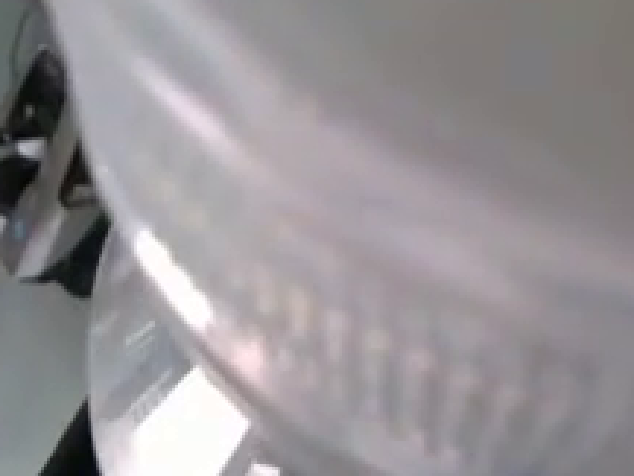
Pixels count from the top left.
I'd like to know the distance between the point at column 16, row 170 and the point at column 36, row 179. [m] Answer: 0.06 metres
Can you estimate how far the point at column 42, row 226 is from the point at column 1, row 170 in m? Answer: 0.23 metres
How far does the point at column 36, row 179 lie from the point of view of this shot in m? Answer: 2.33 metres
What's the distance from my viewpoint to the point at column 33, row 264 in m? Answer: 2.28 metres
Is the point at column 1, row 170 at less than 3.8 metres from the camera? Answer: Yes
